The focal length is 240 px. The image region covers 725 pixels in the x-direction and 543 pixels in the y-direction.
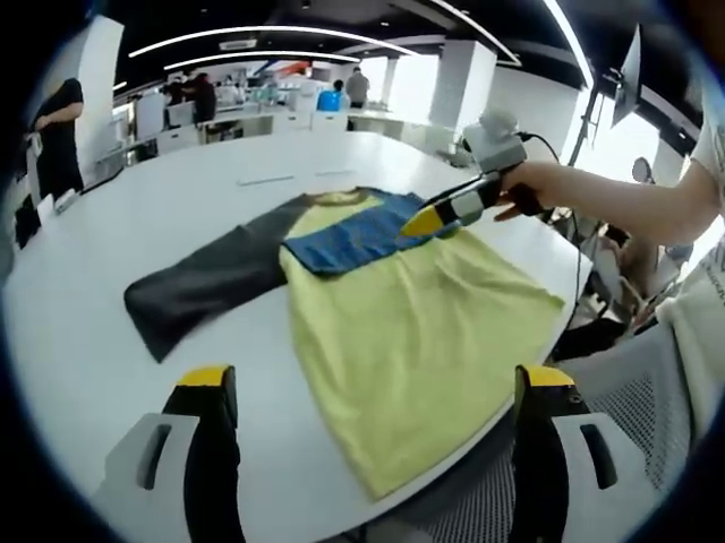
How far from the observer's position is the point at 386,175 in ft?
1.95

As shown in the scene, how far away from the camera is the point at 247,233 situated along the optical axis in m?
0.29

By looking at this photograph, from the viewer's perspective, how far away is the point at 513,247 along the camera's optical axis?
425 mm

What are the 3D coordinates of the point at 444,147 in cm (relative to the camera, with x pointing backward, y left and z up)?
(-329.2, -110.4, 188.5)

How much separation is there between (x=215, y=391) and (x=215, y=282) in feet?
0.59

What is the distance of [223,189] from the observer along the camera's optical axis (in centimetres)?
42.3

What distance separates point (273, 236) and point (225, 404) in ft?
0.83

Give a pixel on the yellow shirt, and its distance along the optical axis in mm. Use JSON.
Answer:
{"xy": [420, 339], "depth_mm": 209}

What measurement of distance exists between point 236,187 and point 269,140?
0.49 meters

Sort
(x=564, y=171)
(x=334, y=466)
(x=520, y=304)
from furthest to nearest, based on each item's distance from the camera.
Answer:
(x=520, y=304) → (x=564, y=171) → (x=334, y=466)

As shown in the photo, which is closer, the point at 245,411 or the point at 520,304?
the point at 245,411

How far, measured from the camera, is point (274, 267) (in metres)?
0.25

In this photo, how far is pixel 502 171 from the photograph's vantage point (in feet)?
0.80

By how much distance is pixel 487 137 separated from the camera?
23.1cm

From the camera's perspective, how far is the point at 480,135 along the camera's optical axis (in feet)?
0.77

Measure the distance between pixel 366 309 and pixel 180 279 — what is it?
8.31 inches

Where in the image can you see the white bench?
[169,204]

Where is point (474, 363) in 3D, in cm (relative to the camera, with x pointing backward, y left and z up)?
(-19.7, -9.3, -8.8)

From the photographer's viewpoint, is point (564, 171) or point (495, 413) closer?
point (495, 413)
